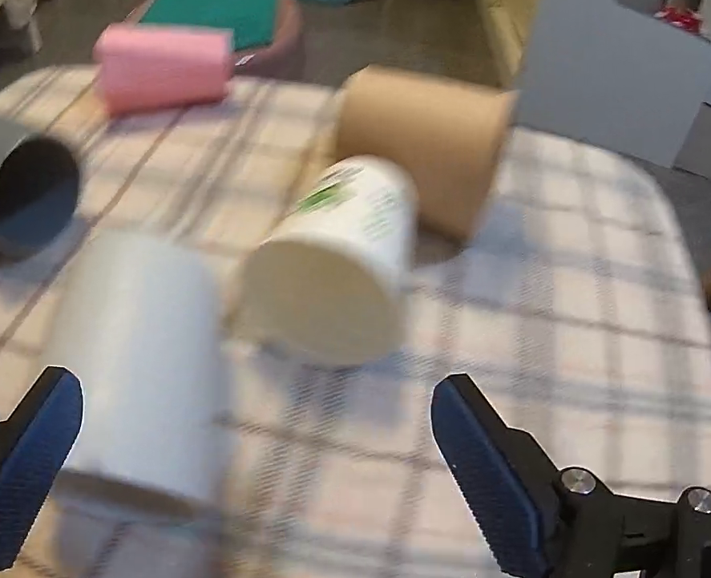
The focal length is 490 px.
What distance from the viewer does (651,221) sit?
1.060ft

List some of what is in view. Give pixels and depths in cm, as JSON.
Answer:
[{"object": "plain white cup", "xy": [143, 367], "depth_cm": 15.0}]

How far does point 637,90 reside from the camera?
1.173 meters

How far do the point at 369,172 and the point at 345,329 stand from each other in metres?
0.075

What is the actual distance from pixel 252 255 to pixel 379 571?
0.445 feet

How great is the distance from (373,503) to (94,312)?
0.431 feet

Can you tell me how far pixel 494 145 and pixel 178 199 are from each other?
0.601 feet

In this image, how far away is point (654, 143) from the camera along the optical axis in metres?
1.288

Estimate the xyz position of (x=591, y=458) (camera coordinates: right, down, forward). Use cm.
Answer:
(11.6, 8.2, 20.9)

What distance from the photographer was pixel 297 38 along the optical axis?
569 millimetres

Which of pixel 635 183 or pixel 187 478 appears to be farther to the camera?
pixel 635 183

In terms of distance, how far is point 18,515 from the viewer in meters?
0.069

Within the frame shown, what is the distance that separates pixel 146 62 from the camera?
11.71 inches

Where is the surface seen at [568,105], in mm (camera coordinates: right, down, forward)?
(640, -502, 1271)

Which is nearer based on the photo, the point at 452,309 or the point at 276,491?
the point at 276,491

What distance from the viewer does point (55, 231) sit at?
248 mm

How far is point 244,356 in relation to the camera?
223 mm

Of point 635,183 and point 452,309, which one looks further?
point 635,183
